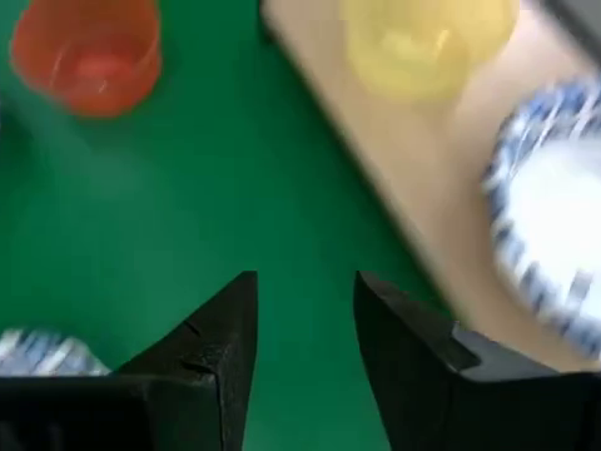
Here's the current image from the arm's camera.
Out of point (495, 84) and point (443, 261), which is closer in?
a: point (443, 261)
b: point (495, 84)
a
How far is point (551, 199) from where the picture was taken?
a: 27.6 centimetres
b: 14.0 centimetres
a
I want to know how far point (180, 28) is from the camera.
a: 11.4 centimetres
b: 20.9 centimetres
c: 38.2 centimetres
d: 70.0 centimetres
c
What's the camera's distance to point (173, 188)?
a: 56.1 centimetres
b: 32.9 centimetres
b
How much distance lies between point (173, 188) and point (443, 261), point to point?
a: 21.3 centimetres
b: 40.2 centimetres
a
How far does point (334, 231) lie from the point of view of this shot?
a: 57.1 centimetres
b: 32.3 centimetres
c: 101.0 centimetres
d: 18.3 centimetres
b
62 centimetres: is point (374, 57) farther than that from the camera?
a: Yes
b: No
b
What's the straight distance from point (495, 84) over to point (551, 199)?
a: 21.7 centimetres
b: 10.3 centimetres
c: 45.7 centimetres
b
